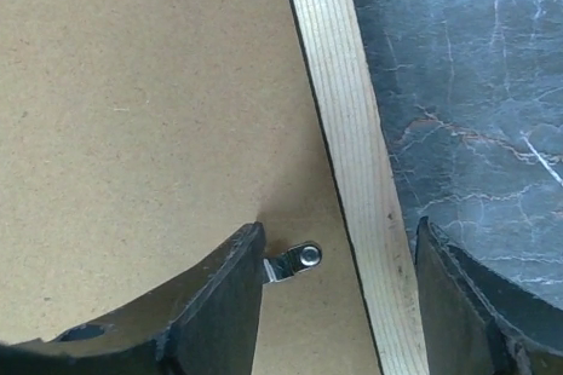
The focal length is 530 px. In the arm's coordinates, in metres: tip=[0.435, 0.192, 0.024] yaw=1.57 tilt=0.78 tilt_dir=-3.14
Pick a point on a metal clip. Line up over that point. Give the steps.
Metal clip: at (303, 257)
Going straight down, the gripper lands at: (339, 226)
Gap right in the picture: about -0.012 m
Gap up in the picture: about -0.010 m
Picture right, in the arm's axes = (cos(yaw), sin(yaw)) = (cos(1.57), sin(1.57)) = (0.001, 1.000)
Picture up, in the arm's axes = (-sin(yaw), cos(yaw)) = (-1.000, 0.001)
Move = gap right * picture right + gap up * picture up = -0.012 * (0.001, 1.000) + (-0.010) * (-1.000, 0.001) = (0.010, -0.012) m
Goal = tip + move = (0.435, 0.192) + (0.010, -0.012) = (0.445, 0.180) m
Distance to move = sqrt(0.010^2 + (-0.012)^2) = 0.016 m
Lined up already (within 0.02 m)? 0.016 < 0.02, so yes
